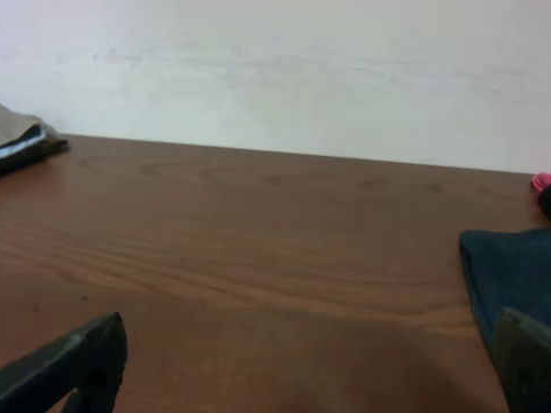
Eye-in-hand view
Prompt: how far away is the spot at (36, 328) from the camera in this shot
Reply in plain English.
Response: About 320 mm.

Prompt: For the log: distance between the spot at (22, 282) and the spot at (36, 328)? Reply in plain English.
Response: Best guess: 69 mm.

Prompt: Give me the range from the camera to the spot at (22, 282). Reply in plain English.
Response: Roughly 368 mm.

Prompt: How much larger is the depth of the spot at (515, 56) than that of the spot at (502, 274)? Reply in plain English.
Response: by 124 mm

